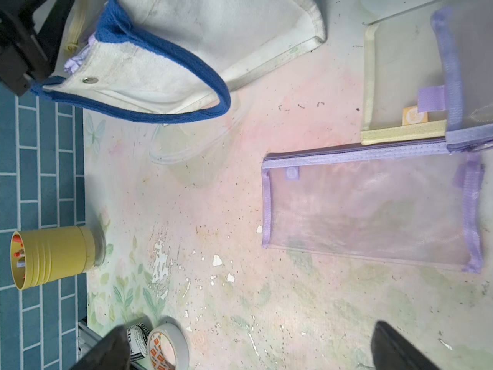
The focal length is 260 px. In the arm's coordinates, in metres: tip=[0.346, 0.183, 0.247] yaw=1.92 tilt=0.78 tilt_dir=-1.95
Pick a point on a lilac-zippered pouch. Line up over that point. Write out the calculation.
Lilac-zippered pouch: pixel (384, 203)
Spot straight below the gripper: (373, 241)
Gap right in the image ≈ 0.012 m
Gap up in the image ≈ 0.039 m
Image right, in the arm's axes = (cos(yaw), sin(yaw)) = (cos(1.92), sin(1.92)) = (-0.342, 0.940)
Image up, in the arm's axes = (-sin(yaw), cos(yaw)) = (-0.940, -0.342)
Move = gap right · image right + gap up · image up = 0.012 · (-0.342, 0.940) + 0.039 · (-0.940, -0.342) = (-0.041, -0.002) m
New position = tip + move = (0.346, 0.183) + (-0.041, -0.002) = (0.305, 0.181) m
Distance to move = √((-0.041)² + (-0.002)²) = 0.041 m
Lined up already (within 0.02 m)? 0.041 ≥ 0.02, so no
